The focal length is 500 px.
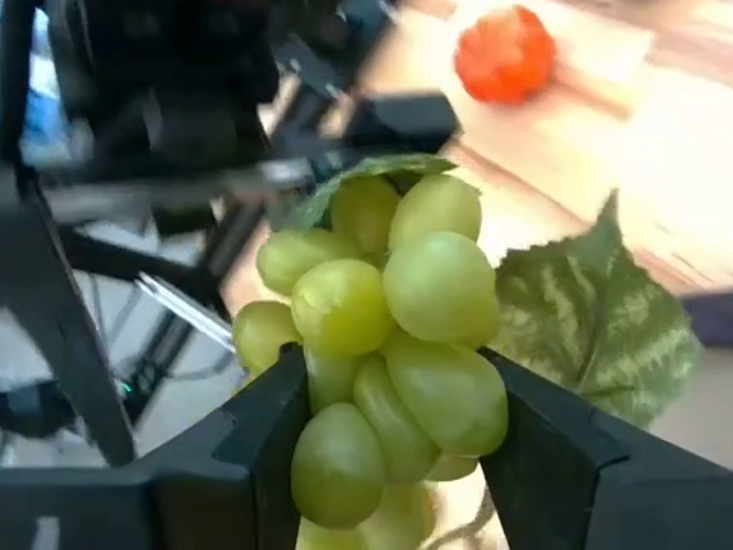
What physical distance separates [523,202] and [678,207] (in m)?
0.109

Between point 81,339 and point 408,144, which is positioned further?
point 408,144

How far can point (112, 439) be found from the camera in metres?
0.127

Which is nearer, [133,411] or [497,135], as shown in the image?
[497,135]

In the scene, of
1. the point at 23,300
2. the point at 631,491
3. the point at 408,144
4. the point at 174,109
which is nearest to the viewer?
the point at 631,491

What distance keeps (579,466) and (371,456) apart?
0.110ft

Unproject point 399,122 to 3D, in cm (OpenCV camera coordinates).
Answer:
(1.0, -4.7, 15.5)

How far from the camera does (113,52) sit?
0.420 feet

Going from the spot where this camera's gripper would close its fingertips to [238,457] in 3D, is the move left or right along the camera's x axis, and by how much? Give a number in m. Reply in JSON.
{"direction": "left", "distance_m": 0.022}

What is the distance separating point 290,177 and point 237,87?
0.110 feet

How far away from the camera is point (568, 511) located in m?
0.067

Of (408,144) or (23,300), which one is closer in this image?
(23,300)

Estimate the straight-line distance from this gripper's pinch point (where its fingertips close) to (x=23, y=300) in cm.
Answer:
9.2

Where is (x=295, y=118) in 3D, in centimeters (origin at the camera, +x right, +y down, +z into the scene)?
(-9.0, -19.7, 62.3)

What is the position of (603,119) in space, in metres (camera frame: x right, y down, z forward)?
(0.176, -0.115, 0.372)

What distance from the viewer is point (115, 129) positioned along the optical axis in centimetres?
13.8

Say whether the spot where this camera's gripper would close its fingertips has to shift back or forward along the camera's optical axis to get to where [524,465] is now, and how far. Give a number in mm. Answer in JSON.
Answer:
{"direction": "back", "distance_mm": 30}

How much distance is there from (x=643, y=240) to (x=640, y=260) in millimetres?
14

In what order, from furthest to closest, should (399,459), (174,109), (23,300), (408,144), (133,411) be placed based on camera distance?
(133,411), (408,144), (174,109), (23,300), (399,459)

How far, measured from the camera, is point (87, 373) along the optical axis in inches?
4.86

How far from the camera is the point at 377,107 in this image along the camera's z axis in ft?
0.510

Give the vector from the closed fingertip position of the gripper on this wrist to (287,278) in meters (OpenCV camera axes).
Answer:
(-0.024, -0.019, 0.002)

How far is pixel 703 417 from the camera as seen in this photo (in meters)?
0.286

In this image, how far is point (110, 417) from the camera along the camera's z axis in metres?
0.126

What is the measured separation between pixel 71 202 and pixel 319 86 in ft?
1.653

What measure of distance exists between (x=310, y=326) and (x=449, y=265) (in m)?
0.027

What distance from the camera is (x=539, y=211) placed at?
0.388 metres
